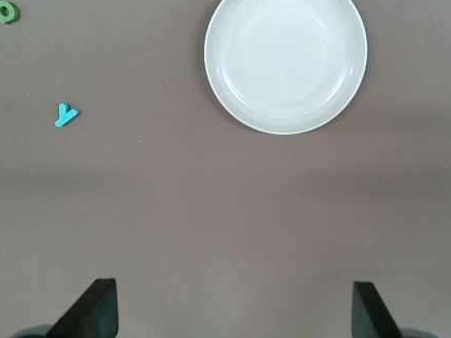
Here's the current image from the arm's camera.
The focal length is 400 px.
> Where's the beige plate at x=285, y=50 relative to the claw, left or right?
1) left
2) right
2
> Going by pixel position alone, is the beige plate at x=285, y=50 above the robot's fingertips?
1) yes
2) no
1
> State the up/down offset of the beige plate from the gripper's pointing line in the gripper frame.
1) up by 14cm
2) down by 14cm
1
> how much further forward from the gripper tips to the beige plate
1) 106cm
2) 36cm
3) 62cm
2
